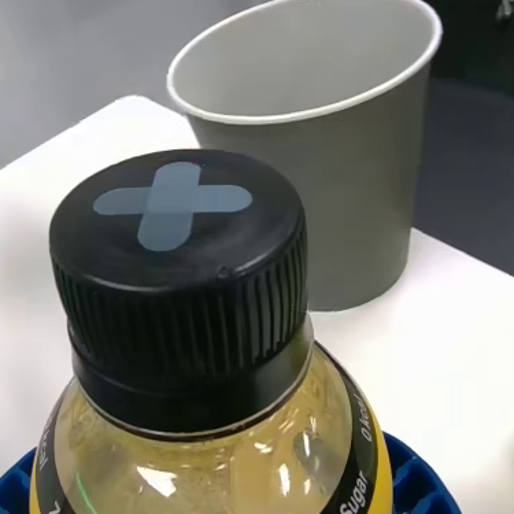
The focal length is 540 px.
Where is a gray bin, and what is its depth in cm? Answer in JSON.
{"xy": [321, 130], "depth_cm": 35.1}
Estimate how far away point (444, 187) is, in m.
1.63
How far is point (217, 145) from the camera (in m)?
0.40
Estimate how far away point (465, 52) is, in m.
2.15
